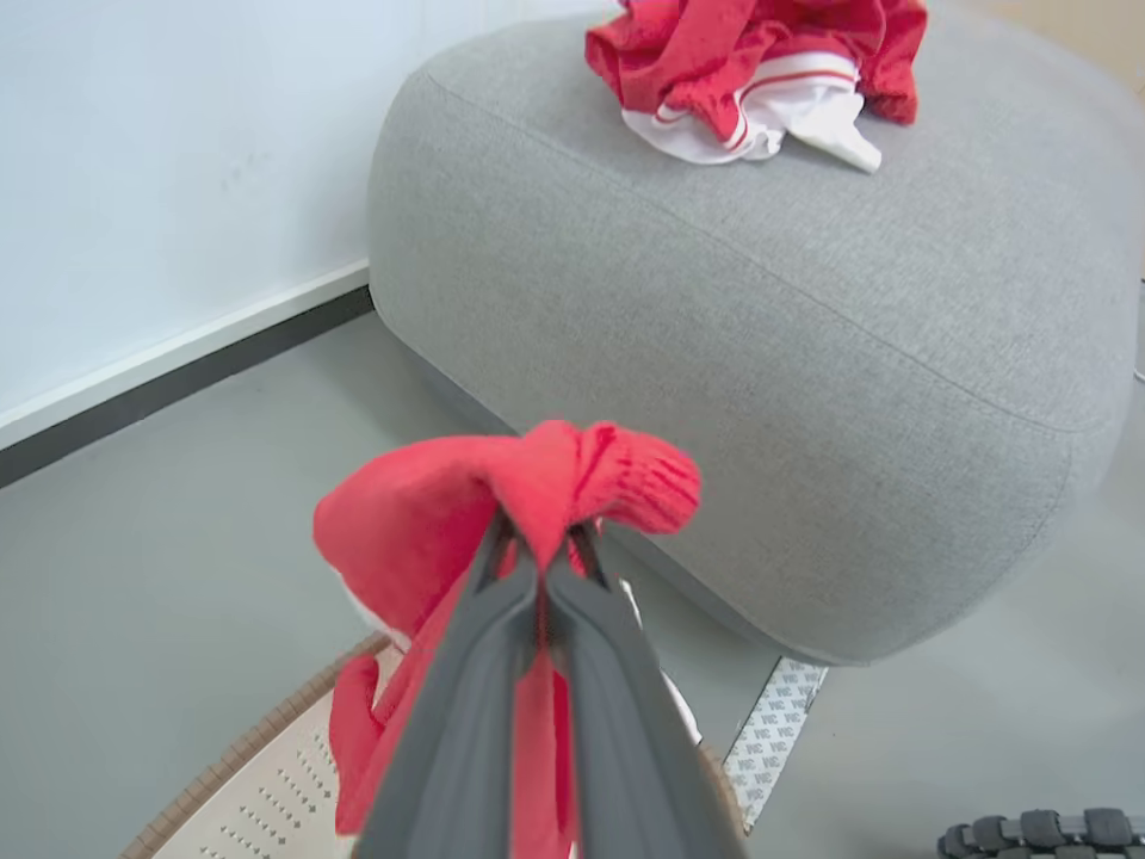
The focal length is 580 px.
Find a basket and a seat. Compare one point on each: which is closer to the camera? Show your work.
Basket: at (274, 788), depth ≈ 29.6 cm
Seat: at (777, 357), depth ≈ 33.3 cm
Compare the depths: 29.6 < 33.3
Closer to the camera: basket
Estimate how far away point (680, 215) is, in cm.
35.9
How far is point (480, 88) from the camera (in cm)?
43.4
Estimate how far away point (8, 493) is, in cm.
53.8
